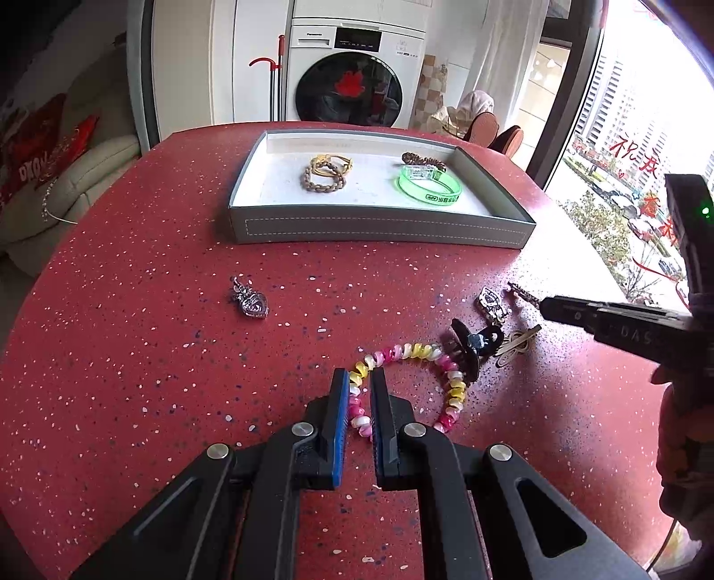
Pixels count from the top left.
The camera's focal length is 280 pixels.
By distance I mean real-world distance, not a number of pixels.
As the crow flies, the spot at pixel (382,232) to the spot at pixel (240,464) is 7.7in.
The spot at pixel (413,461) lies at roughly 2.7in from the camera.
The depth of the spot at pixel (240,464) is 2.5in.
Straight-line distance, the spot at pixel (413,461) to the spot at pixel (524,239): 10.4in.
The distance from the spot at pixel (248,430) to the spot at pixel (204,337) is 2.6in.
From the lens, the spot at pixel (382,232) is about 8.7in away.
The spot at pixel (248,430) sits 4.9in from the camera.
